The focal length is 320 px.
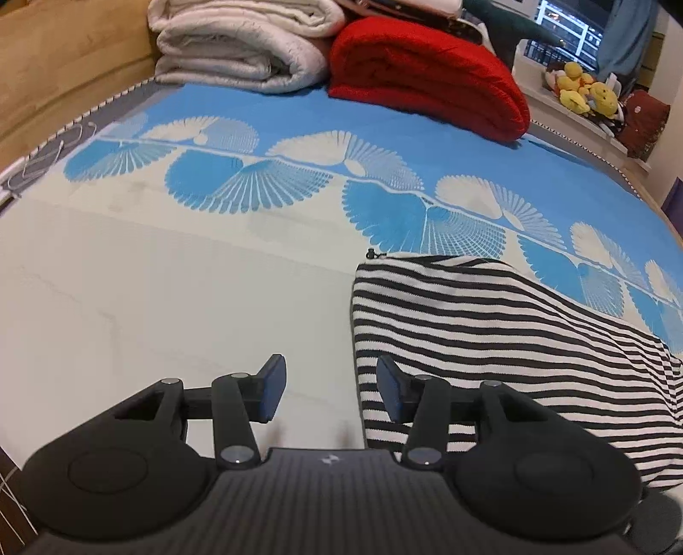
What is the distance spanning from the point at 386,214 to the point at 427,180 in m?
0.157

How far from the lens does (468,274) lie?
351mm

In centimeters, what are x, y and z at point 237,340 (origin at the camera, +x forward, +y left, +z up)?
(29.4, 9.2, -5.2)

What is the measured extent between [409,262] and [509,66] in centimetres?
93.5

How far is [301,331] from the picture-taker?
310 millimetres

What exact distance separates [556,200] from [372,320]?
0.623 metres

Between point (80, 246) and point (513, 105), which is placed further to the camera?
point (513, 105)

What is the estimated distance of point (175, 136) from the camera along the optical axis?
0.544 metres

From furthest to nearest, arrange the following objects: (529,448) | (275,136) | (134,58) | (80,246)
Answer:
(134,58) → (275,136) → (80,246) → (529,448)

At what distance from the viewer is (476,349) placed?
30.8 centimetres

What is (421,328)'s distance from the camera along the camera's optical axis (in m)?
0.322

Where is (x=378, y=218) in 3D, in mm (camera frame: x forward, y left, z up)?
(439, -64, 95)

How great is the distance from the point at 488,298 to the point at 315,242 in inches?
8.66

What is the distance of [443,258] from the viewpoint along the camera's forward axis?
0.363 metres

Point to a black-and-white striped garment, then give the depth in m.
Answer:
[491, 333], 0.318 m

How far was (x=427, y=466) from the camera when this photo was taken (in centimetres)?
5.7

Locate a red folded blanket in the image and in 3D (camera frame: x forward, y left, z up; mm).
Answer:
(427, 81), at (680, -246, 533)

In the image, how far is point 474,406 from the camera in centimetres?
8.6

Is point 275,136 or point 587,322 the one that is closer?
point 587,322
